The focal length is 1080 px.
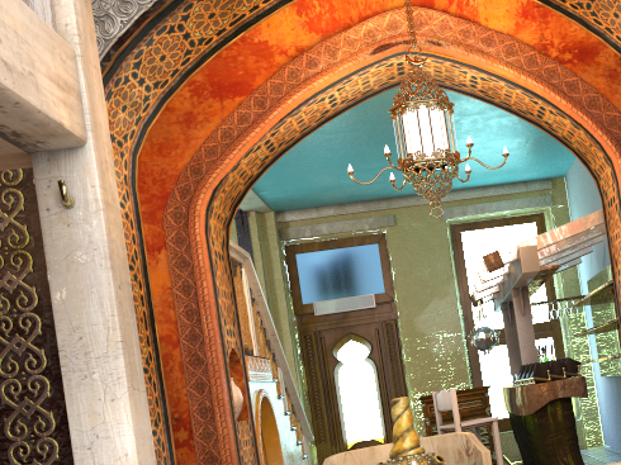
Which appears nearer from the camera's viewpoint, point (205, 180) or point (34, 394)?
point (34, 394)

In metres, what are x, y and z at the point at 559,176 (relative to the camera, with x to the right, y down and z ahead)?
(3.82, -0.96, 17.42)

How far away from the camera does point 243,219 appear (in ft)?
56.9

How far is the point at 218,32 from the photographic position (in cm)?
777

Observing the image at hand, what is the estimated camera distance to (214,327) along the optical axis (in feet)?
32.3

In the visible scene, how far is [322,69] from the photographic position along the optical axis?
10.1 m

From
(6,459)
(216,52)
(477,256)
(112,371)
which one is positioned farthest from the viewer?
(477,256)

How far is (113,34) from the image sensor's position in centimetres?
683

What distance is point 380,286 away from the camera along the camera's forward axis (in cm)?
1776

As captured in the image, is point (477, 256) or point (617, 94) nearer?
point (617, 94)

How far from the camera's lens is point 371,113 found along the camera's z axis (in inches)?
490

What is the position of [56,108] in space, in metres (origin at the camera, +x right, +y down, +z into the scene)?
(-0.82, -0.41, 4.33)

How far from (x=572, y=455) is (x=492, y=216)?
719 cm

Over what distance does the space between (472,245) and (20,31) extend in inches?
550

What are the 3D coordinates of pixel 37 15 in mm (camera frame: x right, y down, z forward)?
(-874, -723, 4323)

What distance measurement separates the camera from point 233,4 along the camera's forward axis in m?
7.55

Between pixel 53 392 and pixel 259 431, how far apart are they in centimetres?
449

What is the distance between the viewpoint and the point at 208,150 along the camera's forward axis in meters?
10.1

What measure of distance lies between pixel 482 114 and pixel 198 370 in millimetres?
4873

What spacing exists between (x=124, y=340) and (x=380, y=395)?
1328 cm

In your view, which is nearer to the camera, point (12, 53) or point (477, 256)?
point (12, 53)

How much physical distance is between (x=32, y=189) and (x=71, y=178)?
2.31 m

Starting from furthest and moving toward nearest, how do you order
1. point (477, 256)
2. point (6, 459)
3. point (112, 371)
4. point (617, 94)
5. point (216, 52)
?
1. point (477, 256)
2. point (617, 94)
3. point (216, 52)
4. point (6, 459)
5. point (112, 371)
